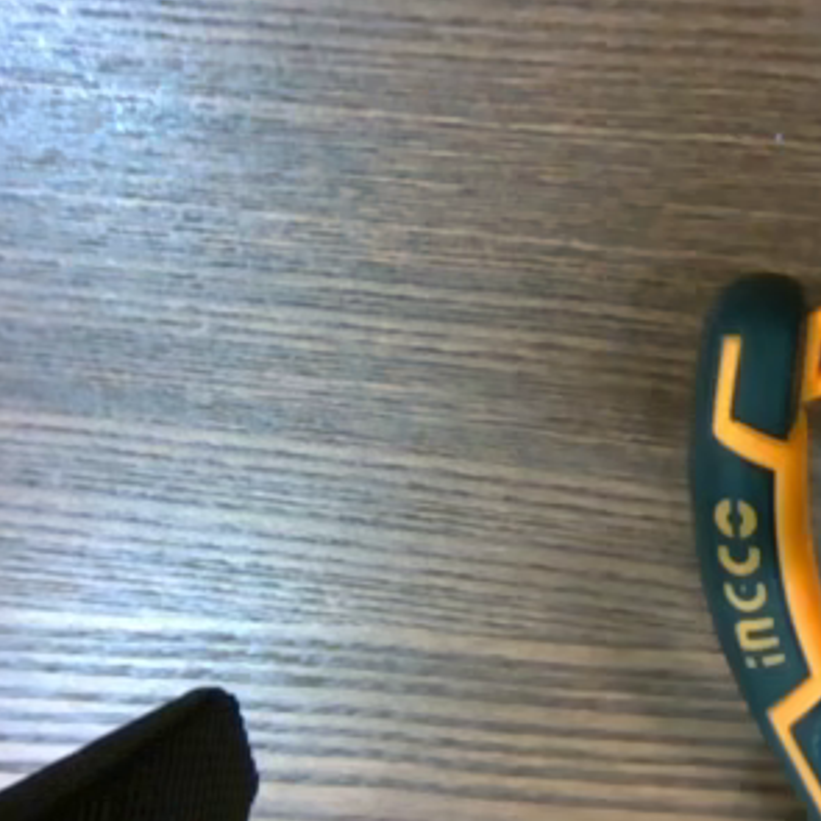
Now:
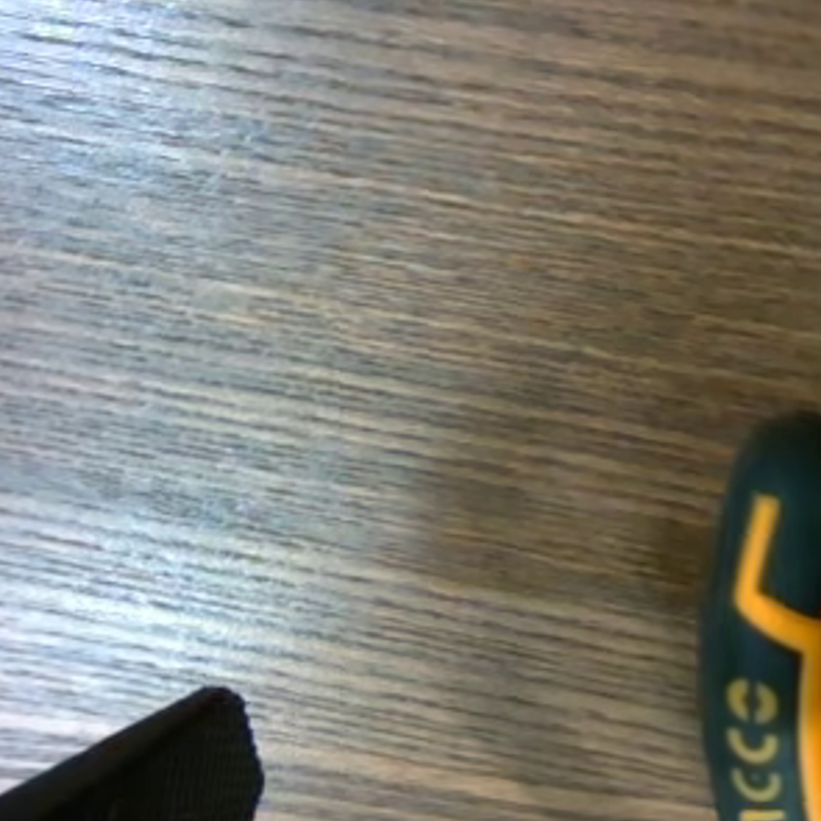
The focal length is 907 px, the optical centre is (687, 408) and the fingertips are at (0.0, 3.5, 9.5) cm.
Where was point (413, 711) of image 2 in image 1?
[449, 584]
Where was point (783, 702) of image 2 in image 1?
[761, 516]
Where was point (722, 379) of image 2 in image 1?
[693, 260]
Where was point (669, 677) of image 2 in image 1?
[670, 535]
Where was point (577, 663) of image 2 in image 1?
[590, 528]
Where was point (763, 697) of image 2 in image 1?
[744, 513]
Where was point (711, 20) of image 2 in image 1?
out of view
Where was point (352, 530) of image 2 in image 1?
[384, 423]
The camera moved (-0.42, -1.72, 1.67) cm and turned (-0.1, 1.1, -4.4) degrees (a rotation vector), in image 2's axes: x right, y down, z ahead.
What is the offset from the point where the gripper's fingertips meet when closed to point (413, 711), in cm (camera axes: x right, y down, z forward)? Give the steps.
In image 1: (449, 584)
Lens distortion: small
Without the rotation = (449, 584) rotated by (0.1, -1.1, 4.4) degrees = (418, 564)
Disparity in y = 564 - 711 = -147 px
Pixels from centre = 564 - 408 = 156 px
Depth = (focal length * move down - pixels from centre * move ahead) / disparity = (907 * (-1.72) - 156 * 1.67) / (-147) = (-1560.04 - 260.52) / (-147) = -1820.56 / (-147) = 12.4 cm
Right of the camera = (x - centre x) * depth / focal length = (413 - 687) * 12.4 / 907 = -3.7 cm
Down from the camera = (y - centre y) * depth / focal length = (711 - 408) * 12.4 / 907 = 4.1 cm
Offset = (right, down, depth) - fingertips = (-3.7, 4.1, 12.4) - (0.0, 3.5, 9.5) = (-3.7, 0.6, 2.9) cm
Between the fingers? no
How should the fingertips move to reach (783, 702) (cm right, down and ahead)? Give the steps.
In image 1: (761, 516)
Lens distortion: small
Without the rotation = (761, 516) rotated by (0.1, -1.1, 4.4) degrees = (735, 519)
Disparity in y = 519 - 702 = -183 px
Pixels from centre = 519 - 408 = 111 px
Depth = (focal length * move down - pixels from centre * move ahead) / disparity = (907 * (-1.72) - 111 * 1.67) / (-183) = (-1560.04 - 185.37) / (-183) = -1745.41 / (-183) = 9.5 cm
Right of the camera = (x - centre x) * depth / focal length = (783 - 687) * 9.5 / 907 = 1.0 cm
Down from the camera = (y - centre y) * depth / focal length = (702 - 408) * 9.5 / 907 = 3.1 cm
Offset = (right, down, depth) - fingertips = (1.0, 3.1, 9.5) - (0.0, 3.5, 9.5) = (1.0, -0.4, 0.0) cm
Between the fingers? yes
